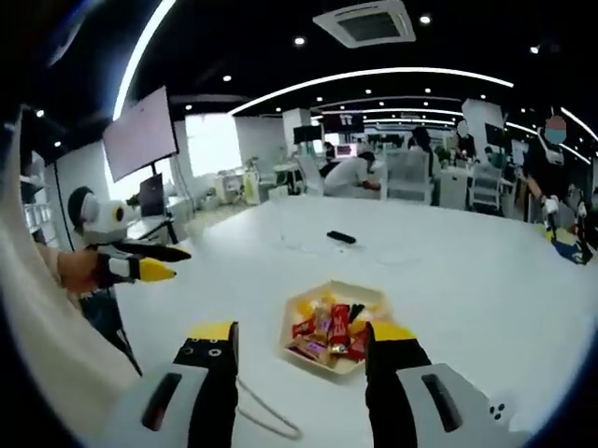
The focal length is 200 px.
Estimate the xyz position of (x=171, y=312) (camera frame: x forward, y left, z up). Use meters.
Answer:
(0.229, 0.193, -0.120)

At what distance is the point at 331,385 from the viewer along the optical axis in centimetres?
13.7

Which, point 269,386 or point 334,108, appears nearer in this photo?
point 269,386

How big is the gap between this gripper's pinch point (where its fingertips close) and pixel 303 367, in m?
0.078

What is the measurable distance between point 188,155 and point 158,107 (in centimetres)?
173.3

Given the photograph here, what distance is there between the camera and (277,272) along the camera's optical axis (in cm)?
25.7

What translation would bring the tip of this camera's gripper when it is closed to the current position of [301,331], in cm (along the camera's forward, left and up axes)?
(4.5, 1.2, -4.1)

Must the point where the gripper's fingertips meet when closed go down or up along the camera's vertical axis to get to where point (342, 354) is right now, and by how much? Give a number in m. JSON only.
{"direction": "down", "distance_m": 0.056}

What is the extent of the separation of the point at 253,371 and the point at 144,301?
25.3 cm

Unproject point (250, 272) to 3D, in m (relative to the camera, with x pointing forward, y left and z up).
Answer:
(0.263, 0.071, -0.056)

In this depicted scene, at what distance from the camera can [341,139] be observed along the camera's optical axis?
2.328m

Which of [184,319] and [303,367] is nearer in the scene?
[303,367]

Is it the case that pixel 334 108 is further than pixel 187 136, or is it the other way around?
pixel 334 108

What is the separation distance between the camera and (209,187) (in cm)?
235.5

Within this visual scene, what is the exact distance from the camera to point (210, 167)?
2371 millimetres

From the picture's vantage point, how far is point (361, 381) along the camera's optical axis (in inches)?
5.20

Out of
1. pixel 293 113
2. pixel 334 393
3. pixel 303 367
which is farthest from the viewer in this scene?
pixel 293 113

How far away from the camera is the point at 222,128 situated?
233.7 cm

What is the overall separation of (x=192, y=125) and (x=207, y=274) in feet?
8.398

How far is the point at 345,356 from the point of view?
15.0cm

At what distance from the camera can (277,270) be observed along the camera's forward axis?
26.0cm

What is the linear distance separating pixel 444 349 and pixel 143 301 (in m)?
0.443

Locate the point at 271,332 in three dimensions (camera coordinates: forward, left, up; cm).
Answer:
(18.5, 3.2, -10.6)

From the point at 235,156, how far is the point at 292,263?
9.070ft

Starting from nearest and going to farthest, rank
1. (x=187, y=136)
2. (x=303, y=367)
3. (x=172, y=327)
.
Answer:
(x=303, y=367), (x=172, y=327), (x=187, y=136)

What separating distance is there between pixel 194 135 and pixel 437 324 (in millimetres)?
2788

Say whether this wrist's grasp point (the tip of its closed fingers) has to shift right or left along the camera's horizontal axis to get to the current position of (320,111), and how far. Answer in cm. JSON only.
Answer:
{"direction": "right", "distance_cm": 23.9}
